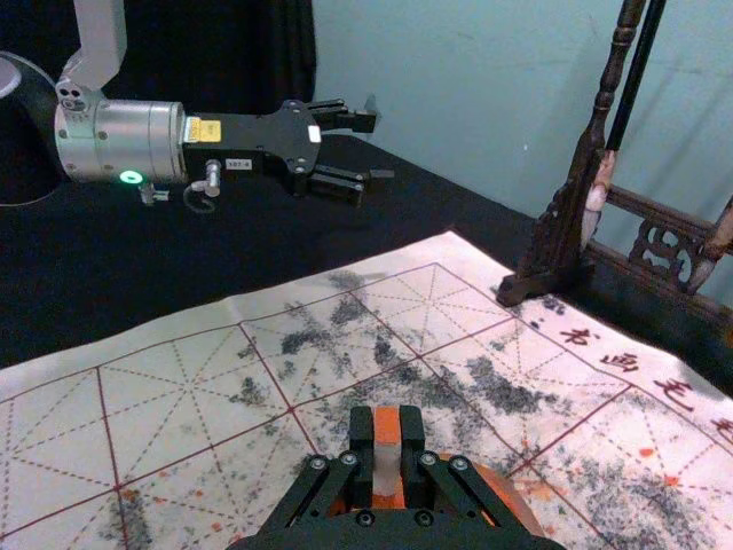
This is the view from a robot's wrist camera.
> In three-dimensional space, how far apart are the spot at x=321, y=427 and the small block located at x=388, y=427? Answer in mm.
128
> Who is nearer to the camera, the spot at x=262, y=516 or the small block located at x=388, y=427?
small block located at x=388, y=427
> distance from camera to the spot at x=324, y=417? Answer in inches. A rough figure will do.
11
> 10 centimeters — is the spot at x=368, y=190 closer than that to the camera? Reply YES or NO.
NO
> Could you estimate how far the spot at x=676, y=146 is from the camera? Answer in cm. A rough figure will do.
38
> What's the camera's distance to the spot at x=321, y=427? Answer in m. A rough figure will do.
0.27
